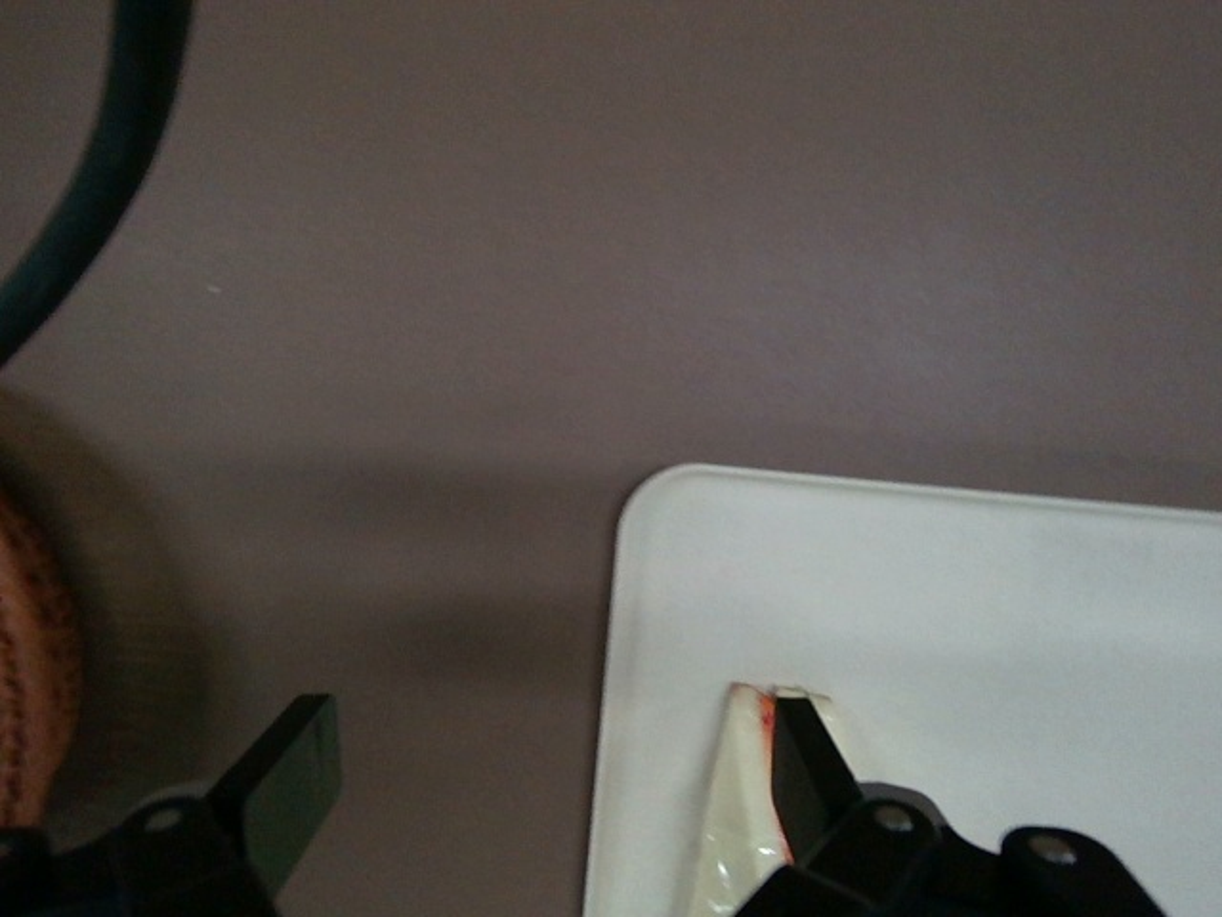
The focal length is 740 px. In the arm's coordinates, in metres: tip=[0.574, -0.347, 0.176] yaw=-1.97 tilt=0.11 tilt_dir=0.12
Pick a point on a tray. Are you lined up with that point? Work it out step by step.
Tray: at (955, 614)
Where the gripper would land: (609, 558)
Offset right in the picture ~ 0.153 m
Offset up in the picture ~ -0.026 m
Picture right, in the arm's axes = (cos(yaw), sin(yaw)) = (cos(-1.97), sin(-1.97)) = (-0.389, -0.921)
Picture up, in the arm's axes = (-sin(yaw), cos(yaw)) = (0.921, -0.389)
Move = offset right * picture right + offset up * picture up = 0.153 * (-0.389, -0.921) + (-0.026) * (0.921, -0.389) = (-0.083, -0.131) m
New position = tip + move = (0.574, -0.347) + (-0.083, -0.131) = (0.491, -0.478) m
Distance to move = sqrt((-0.083)**2 + (-0.131)**2) = 0.155 m
Lined up (within 0.02 m)? 0.155 >= 0.02, so no
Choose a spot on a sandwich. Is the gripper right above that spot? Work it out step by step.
Sandwich: at (745, 803)
Where the gripper would land: (609, 558)
Offset right in the picture ~ 0.060 m
Offset up in the picture ~ -0.112 m
Picture right, in the arm's axes = (cos(yaw), sin(yaw)) = (cos(-1.97), sin(-1.97)) = (-0.389, -0.921)
Picture up, in the arm's axes = (-sin(yaw), cos(yaw)) = (0.921, -0.389)
Move = offset right * picture right + offset up * picture up = 0.060 * (-0.389, -0.921) + (-0.112) * (0.921, -0.389) = (-0.126, -0.012) m
New position = tip + move = (0.574, -0.347) + (-0.126, -0.012) = (0.448, -0.359) m
Distance to move = sqrt((-0.126)**2 + (-0.012)**2) = 0.127 m
Lined up (within 0.02 m)? 0.127 >= 0.02, so no
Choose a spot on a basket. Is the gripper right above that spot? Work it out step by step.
Basket: at (29, 629)
Where the gripper would land: (609, 558)
Offset right in the picture ~ -0.227 m
Offset up in the picture ~ -0.018 m
Picture right, in the arm's axes = (cos(yaw), sin(yaw)) = (cos(-1.97), sin(-1.97)) = (-0.389, -0.921)
Picture up, in the arm's axes = (-sin(yaw), cos(yaw)) = (0.921, -0.389)
Move = offset right * picture right + offset up * picture up = -0.227 * (-0.389, -0.921) + (-0.018) * (0.921, -0.389) = (0.072, 0.216) m
New position = tip + move = (0.574, -0.347) + (0.072, 0.216) = (0.646, -0.131) m
Distance to move = sqrt(0.072**2 + 0.216**2) = 0.228 m
Lined up (within 0.02 m)? 0.228 >= 0.02, so no
